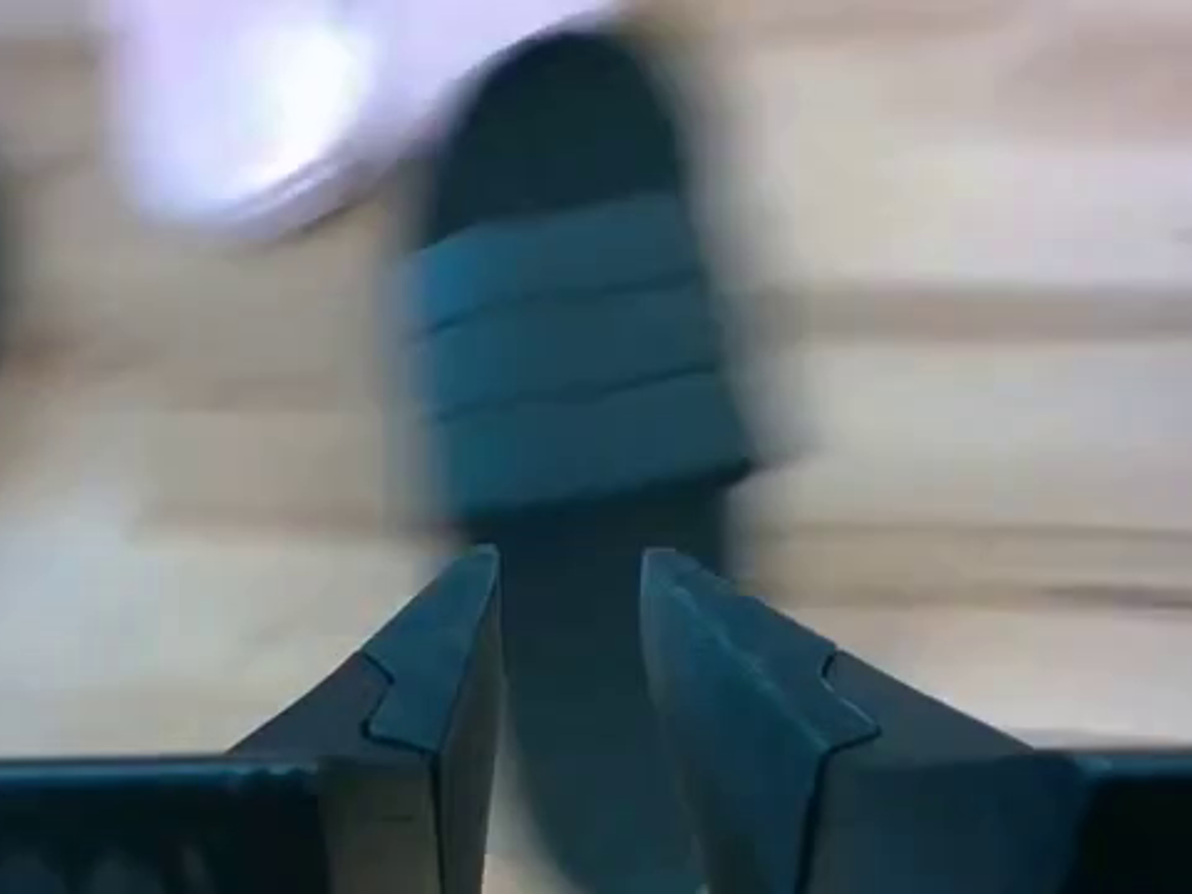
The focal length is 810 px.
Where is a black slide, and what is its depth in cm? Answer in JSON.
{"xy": [562, 299], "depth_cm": 23.6}
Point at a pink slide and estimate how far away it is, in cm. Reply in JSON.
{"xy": [281, 95], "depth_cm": 27.2}
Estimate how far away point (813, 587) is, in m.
0.24
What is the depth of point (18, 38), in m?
0.30
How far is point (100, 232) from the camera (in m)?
0.29
